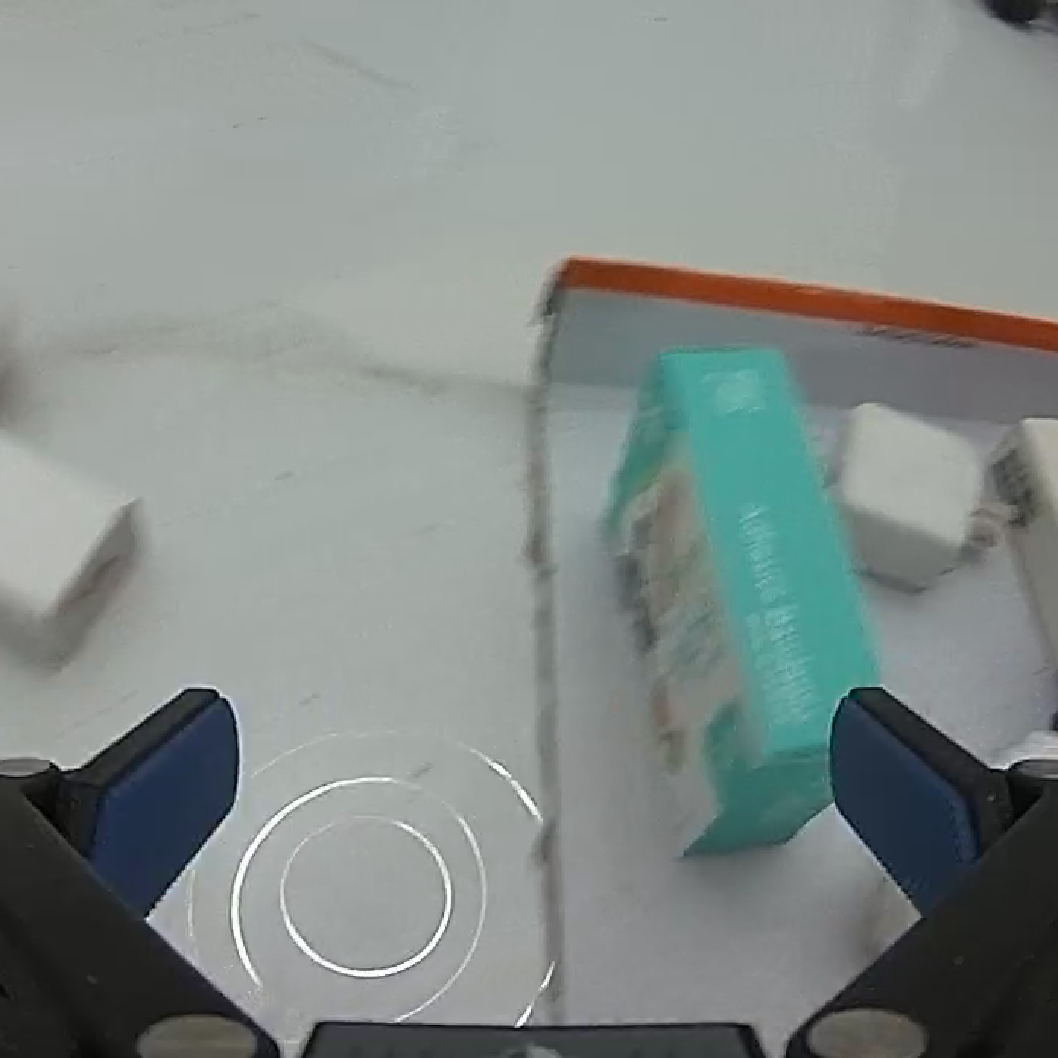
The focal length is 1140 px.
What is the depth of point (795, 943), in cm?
24.9
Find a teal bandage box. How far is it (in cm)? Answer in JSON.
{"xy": [739, 598], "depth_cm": 22.3}
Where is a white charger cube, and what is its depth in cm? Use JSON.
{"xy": [906, 491], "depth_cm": 29.8}
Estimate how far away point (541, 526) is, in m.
0.308
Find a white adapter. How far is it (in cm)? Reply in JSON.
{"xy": [20, 544], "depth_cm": 25.0}
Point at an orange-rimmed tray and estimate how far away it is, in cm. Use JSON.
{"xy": [876, 324], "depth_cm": 31.8}
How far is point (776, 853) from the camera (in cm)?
26.2
